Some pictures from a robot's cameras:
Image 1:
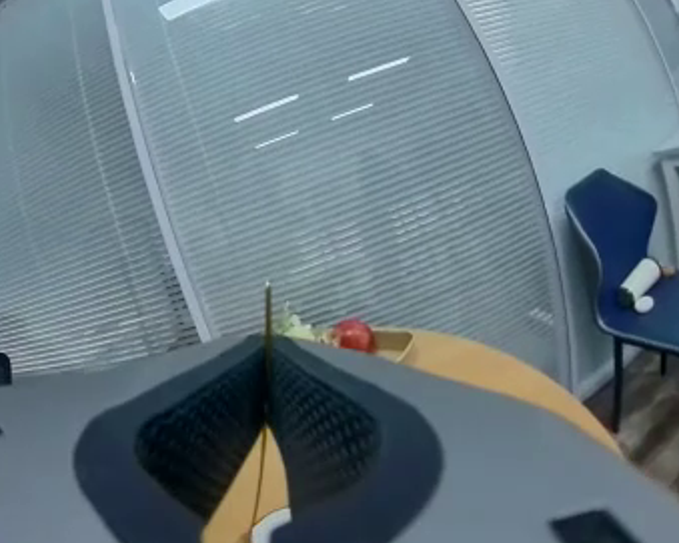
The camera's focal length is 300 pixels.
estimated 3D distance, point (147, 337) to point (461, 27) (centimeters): 138.8
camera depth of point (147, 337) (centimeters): 84.0
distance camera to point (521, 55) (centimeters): 78.5
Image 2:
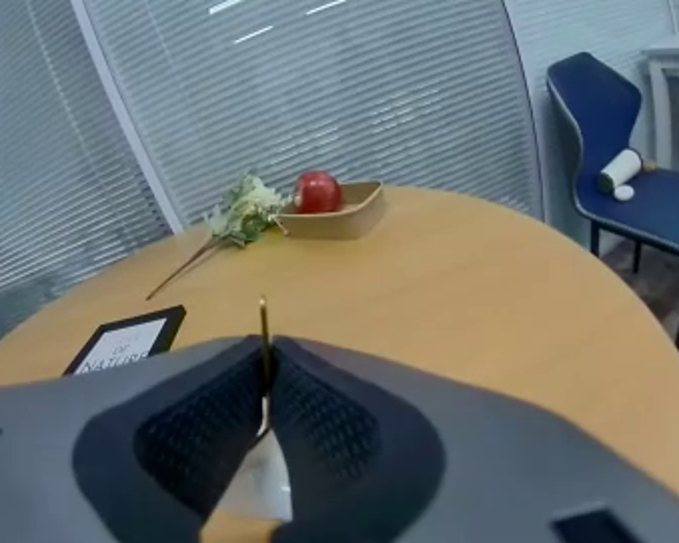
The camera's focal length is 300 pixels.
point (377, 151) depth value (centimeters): 76.0
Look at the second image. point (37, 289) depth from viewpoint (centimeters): 78.4
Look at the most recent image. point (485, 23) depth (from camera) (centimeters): 63.7
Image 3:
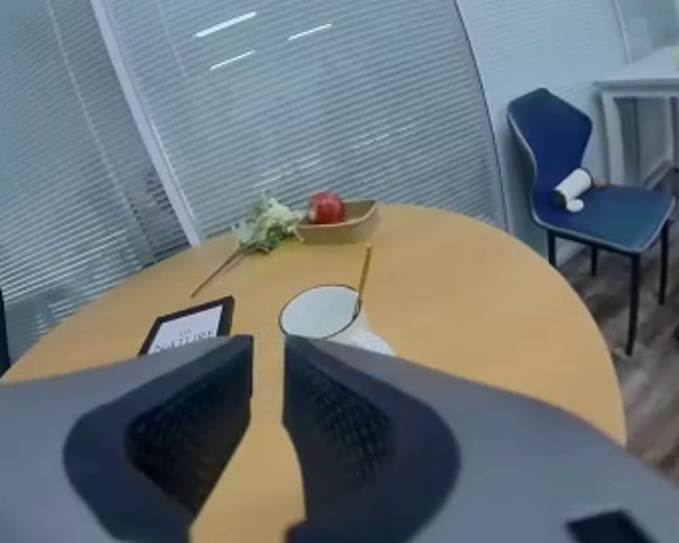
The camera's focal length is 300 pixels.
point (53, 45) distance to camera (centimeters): 47.6
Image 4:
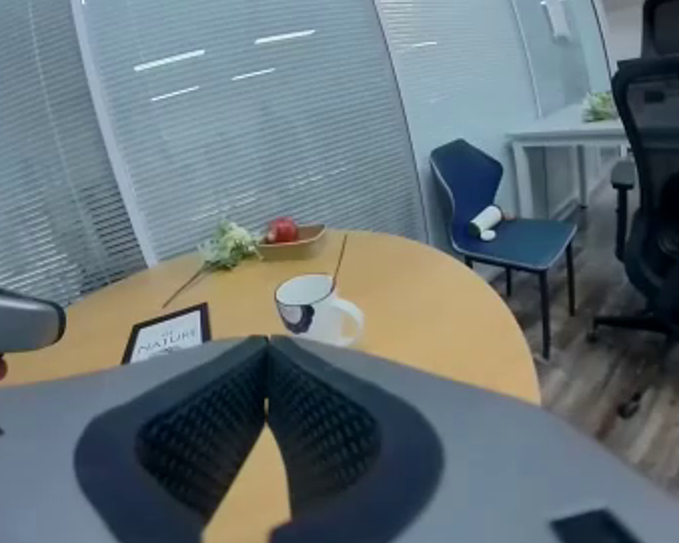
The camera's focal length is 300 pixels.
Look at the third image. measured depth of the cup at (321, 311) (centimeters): 30.3
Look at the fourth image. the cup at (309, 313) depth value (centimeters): 35.3
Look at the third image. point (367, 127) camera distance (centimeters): 86.6
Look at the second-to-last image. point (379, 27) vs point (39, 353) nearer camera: point (39, 353)
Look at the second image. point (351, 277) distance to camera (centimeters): 36.3
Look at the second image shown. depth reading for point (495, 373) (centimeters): 21.5
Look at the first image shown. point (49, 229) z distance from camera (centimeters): 71.7
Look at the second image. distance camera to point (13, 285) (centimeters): 75.7
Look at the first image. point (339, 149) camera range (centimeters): 78.0
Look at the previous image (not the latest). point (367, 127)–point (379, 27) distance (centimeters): 31.7
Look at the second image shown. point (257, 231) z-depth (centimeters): 53.8
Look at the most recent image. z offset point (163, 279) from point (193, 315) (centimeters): 20.9
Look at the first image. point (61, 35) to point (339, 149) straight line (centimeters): 110.1
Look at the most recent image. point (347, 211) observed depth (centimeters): 115.3
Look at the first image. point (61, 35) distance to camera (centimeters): 55.4
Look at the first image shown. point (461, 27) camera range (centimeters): 74.7
